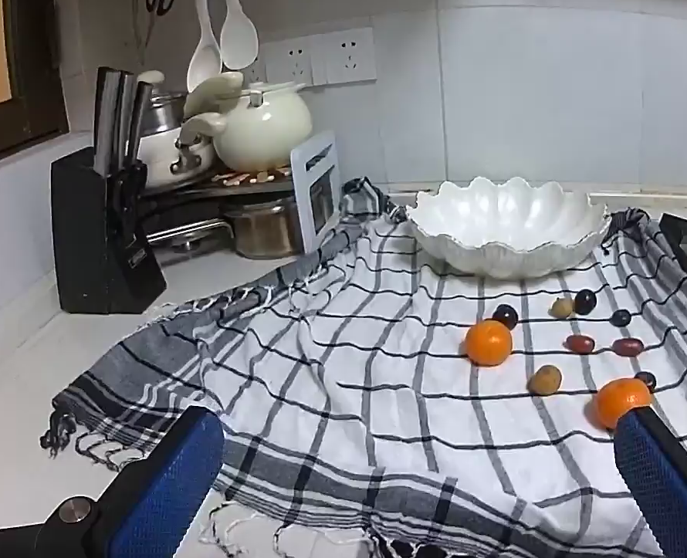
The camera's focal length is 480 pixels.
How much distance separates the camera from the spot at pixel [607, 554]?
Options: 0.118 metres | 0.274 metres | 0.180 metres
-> 0.274 metres
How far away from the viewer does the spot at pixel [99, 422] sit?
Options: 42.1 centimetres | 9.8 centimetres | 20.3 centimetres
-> 42.1 centimetres
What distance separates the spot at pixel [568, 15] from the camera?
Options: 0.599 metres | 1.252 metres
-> 0.599 metres
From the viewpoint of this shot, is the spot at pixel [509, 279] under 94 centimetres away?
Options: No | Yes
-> Yes
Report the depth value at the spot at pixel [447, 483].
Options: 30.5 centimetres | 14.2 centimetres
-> 30.5 centimetres
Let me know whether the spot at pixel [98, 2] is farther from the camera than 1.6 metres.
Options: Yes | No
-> No
